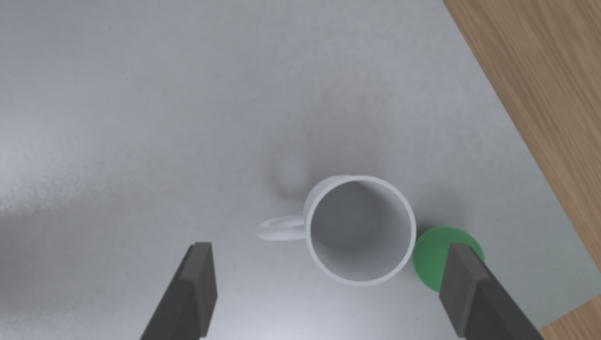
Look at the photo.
> How far off is the spot at pixel x=397, y=37 from whoever took this picture, in centimeters? Leave out the unit.
33.6
> The ball, relative to the gripper: left side or right side?
right
> How far left/right must the TCP travel to sit in line with the mug, in centimeters? Leave out the unit. Use signs: + is right.
3.8
> what's the forward distance to the ball from the fingertips along the approach axis
Answer in centimeters. Leave out the unit.
13.7
> What's the lateral misalignment of the spot at pixel x=448, y=178 relative to the jaws, in centimeters? Leave out the unit. Use signs: + is right.
12.8
> Please estimate how far the mug lies ahead of the gripper tips along its pointing axis. Answer in centimeters. Leave out the unit.
18.2
> Work out how far left or right the spot at pixel x=397, y=37 is from the claw. Answer in centimeters. Leave out the unit. Positive means right.
8.1
